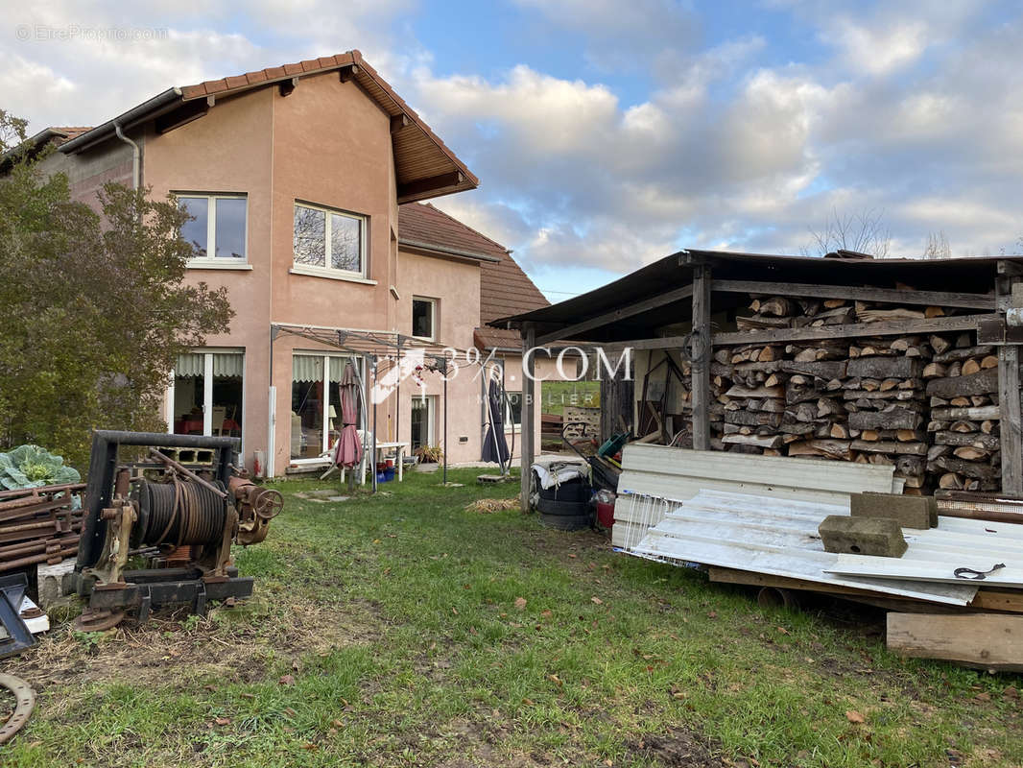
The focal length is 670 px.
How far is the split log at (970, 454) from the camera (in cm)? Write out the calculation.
Opposite edges: (953, 453), (989, 453)
Physical span ≈ 30.7 cm
Span in the image = 989 - 953 = 36 px
Depth = focal length × physical span / span in the image = 670 × 30.7 / 36 = 571.4 cm
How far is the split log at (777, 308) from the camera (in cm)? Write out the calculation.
Opposite edges: (757, 307), (793, 307)
Physical span ≈ 38.5 cm
Span in the image = 793 - 757 = 36 px
Depth = focal length × physical span / span in the image = 670 × 38.5 / 36 = 716.5 cm
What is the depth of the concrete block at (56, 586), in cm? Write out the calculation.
Opposite edges: (74, 557), (46, 608)
Physical span ≈ 42.3 cm
Span in the image = √((74 - 46)² + (608 - 557)²) = 58 px
Depth = focal length × physical span / span in the image = 670 × 42.3 / 58 = 488.6 cm
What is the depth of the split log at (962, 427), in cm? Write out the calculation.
Opposite edges: (948, 426), (981, 428)
Physical span ≈ 28.2 cm
Span in the image = √((981 - 948)² + (428 - 426)²) = 33 px
Depth = focal length × physical span / span in the image = 670 × 28.2 / 33 = 572.5 cm
